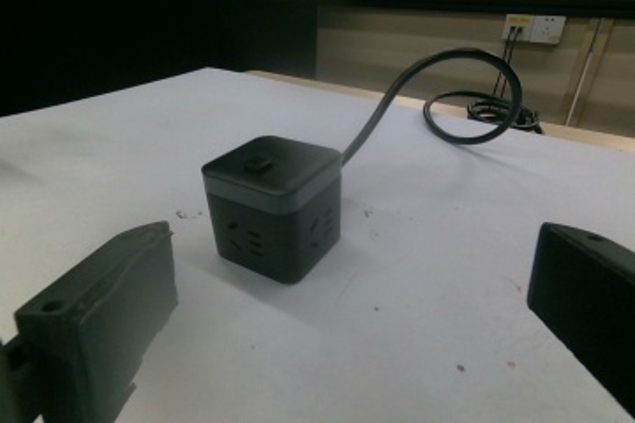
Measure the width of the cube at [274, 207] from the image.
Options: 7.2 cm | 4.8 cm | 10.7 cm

7.2 cm

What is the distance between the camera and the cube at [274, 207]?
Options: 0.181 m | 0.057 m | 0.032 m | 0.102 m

0.181 m

